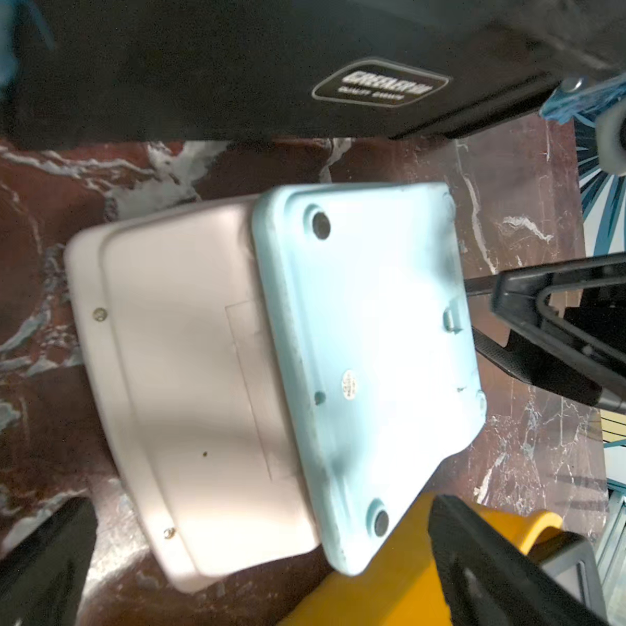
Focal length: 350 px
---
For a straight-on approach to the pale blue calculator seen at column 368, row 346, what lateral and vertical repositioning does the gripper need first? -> right 0.037 m, then up 0.024 m
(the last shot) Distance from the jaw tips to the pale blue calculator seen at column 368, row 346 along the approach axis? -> roughly 0.040 m
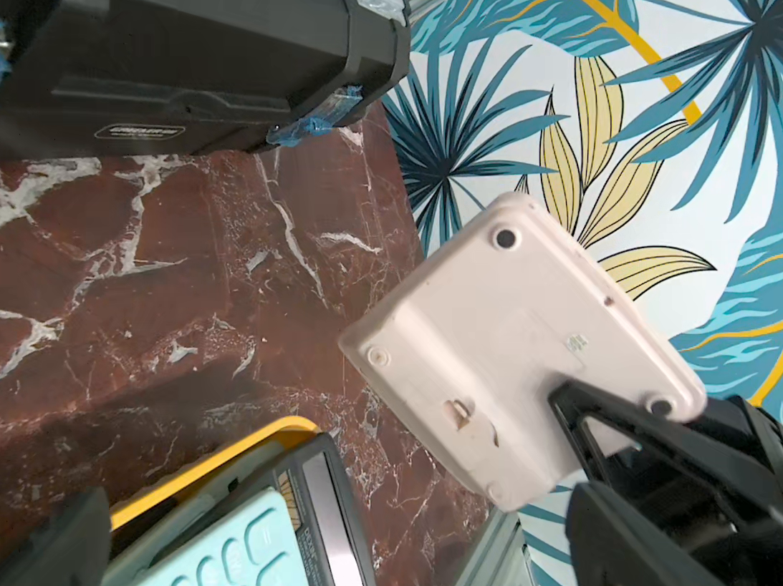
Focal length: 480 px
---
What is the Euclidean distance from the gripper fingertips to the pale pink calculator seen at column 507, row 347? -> roughly 0.146 m
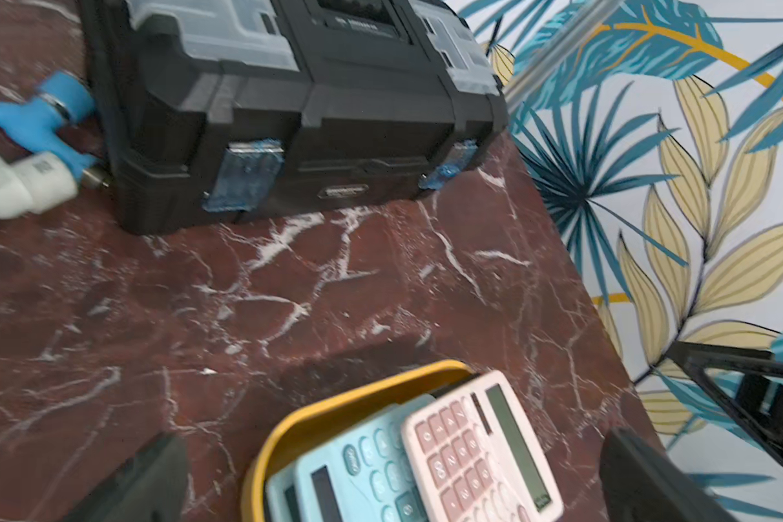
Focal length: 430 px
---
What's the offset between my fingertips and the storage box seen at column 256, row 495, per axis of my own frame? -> left 0.088 m, then down 0.194 m, then forward 0.107 m
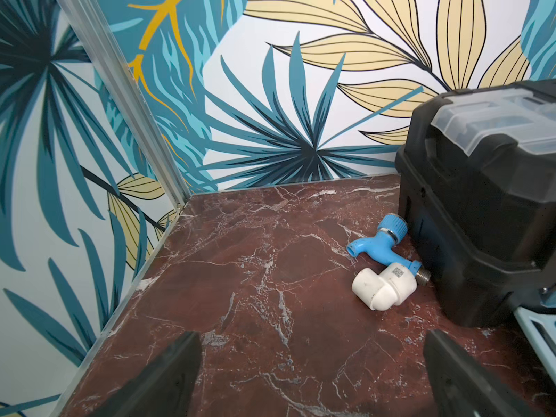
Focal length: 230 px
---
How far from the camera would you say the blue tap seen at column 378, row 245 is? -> roughly 0.320 m
